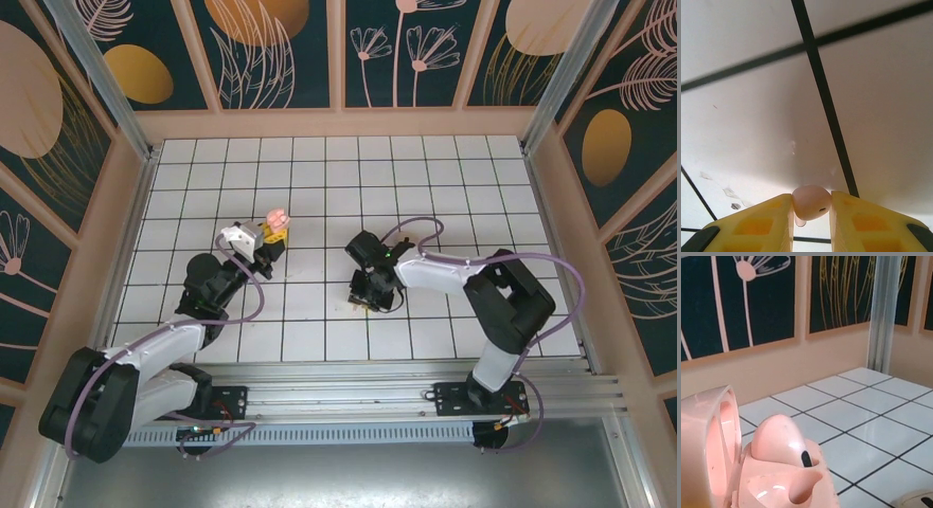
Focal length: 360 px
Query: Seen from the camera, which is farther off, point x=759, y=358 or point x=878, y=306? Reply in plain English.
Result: Of point x=759, y=358 and point x=878, y=306, the more remote from the camera is point x=878, y=306.
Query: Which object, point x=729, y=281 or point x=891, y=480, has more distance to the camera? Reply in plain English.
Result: Between point x=729, y=281 and point x=891, y=480, the greater distance from the camera belongs to point x=729, y=281.
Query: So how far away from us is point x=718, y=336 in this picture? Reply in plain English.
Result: The range from the camera to point x=718, y=336 is 61.7 centimeters.
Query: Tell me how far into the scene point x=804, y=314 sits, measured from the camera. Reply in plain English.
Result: Point x=804, y=314 is at a depth of 74.9 centimeters.
